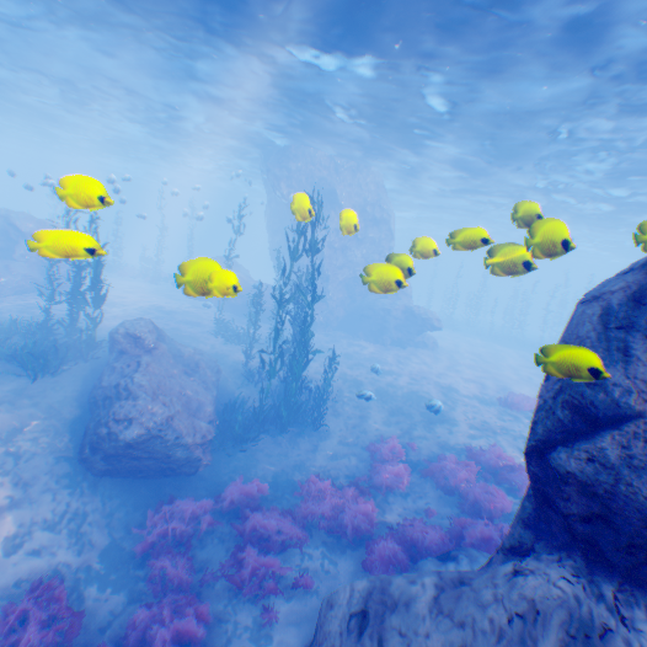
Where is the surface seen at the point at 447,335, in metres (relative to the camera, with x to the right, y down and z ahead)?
(12.03, 1.03, 38.62)

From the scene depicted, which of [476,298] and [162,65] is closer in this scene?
[162,65]

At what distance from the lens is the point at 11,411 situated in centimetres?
1095

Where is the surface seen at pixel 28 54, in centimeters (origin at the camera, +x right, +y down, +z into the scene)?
(-1517, -1385, 1922)

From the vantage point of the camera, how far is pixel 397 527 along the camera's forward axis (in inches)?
428

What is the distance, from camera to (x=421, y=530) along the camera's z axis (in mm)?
9924

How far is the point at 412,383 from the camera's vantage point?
20.3 meters

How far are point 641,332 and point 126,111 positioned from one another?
31.9m

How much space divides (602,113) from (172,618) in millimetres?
20358

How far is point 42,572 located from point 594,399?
34.7 feet

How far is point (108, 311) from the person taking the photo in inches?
883

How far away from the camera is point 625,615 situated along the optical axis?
13.6 ft

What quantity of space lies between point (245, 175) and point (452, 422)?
38.4m

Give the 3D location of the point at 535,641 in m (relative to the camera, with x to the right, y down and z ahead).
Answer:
(2.13, 3.17, 4.20)

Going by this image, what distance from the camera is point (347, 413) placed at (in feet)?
54.4

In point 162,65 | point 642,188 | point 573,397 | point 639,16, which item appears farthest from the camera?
point 642,188

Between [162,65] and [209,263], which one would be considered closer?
[209,263]

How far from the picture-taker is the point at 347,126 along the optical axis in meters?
21.2

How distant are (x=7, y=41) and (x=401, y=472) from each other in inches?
1023

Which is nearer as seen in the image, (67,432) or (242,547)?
(242,547)

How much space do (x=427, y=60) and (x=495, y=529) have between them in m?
14.3

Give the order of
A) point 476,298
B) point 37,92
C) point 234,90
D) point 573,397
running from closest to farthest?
point 573,397
point 234,90
point 37,92
point 476,298

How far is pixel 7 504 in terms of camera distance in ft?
29.5
